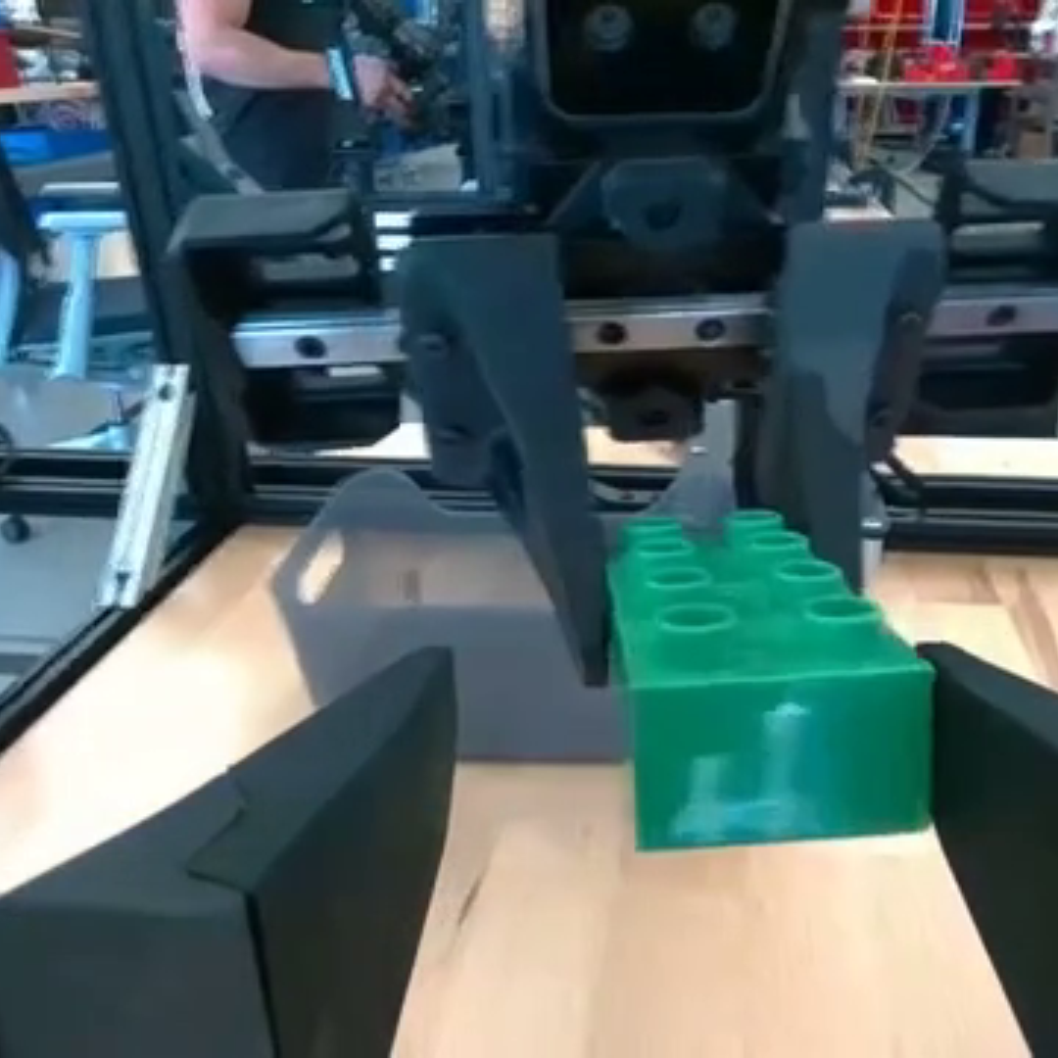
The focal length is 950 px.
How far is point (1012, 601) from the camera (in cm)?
51.5
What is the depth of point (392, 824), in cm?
8.1
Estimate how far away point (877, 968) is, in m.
0.314
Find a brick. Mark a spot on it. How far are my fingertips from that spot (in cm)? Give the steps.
Where the fingertips would meet: pixel (700, 685), depth ≈ 10.9 cm
Brick: pixel (765, 715), depth ≈ 9.5 cm
Forward = object depth − fingertip depth = 9.5 − 10.9 = -1.4 cm
Right of the fingertips ≈ 0.5 cm
Down from the fingertips ≈ 0.1 cm
Straight-line distance = √(forward² + right² + down²) = √((-1.4)² + 0.5² + 0.1²) = 1.5 cm
